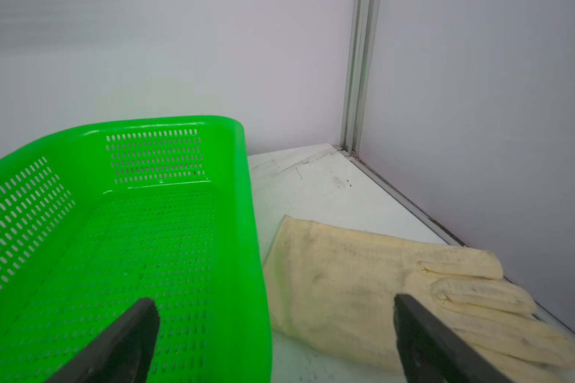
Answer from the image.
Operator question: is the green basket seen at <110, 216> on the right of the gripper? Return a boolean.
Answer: false
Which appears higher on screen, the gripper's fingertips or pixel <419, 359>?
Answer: the gripper's fingertips
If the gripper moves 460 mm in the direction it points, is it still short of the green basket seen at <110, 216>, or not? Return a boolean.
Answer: false
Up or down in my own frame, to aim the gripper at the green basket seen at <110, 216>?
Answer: down
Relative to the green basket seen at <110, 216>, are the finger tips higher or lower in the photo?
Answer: lower
